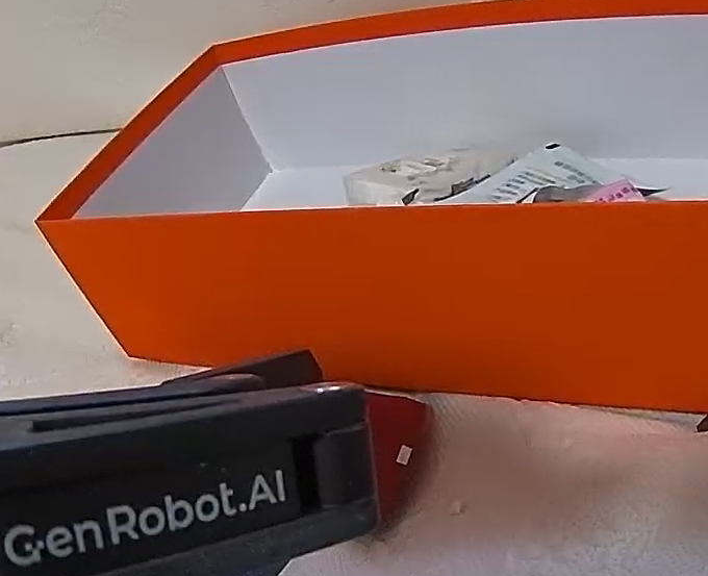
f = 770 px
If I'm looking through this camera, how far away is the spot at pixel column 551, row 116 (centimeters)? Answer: Relative to the camera, the spot at pixel column 551, row 116 sits at a depth of 39.0 cm.
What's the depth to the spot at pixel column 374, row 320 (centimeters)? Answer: The spot at pixel column 374, row 320 sits 30.4 cm from the camera.
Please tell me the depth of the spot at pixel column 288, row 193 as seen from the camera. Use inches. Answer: The spot at pixel column 288, row 193 lies at roughly 19.2 in from the camera.
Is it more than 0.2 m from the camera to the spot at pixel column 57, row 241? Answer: Yes.
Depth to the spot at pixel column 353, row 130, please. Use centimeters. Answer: Relative to the camera, the spot at pixel column 353, row 130 sits at a depth of 46.4 cm.
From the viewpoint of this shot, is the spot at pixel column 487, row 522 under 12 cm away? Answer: No.
